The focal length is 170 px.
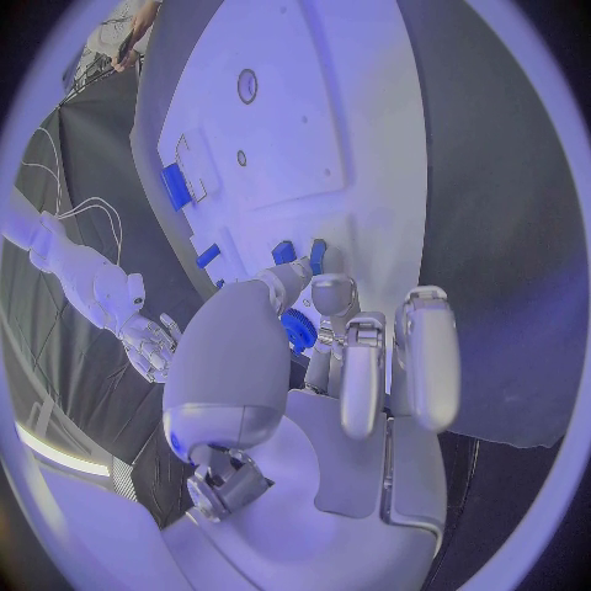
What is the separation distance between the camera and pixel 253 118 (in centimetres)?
10.3

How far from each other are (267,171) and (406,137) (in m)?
0.105

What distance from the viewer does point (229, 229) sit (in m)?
0.213

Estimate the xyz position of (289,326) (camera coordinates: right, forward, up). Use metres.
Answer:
(-0.013, 0.228, -0.033)

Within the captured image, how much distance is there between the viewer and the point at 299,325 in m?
0.221

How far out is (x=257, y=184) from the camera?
138mm

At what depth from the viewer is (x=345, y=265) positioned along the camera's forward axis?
13.6cm

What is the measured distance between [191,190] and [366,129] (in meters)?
0.233

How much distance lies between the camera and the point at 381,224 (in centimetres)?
10.3

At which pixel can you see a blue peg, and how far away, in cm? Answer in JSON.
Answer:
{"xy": [285, 253], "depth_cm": 14.9}

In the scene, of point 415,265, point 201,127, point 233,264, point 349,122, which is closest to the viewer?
point 349,122

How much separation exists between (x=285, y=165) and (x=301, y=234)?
0.162ft

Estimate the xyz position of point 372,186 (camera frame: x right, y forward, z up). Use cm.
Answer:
(4.7, 9.2, 5.6)

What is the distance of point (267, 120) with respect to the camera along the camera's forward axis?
0.321 ft

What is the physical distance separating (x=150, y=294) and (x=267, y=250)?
1.055 m

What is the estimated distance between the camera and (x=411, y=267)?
105 mm

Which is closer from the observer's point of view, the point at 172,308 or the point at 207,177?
the point at 207,177

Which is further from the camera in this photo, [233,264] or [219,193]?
[233,264]
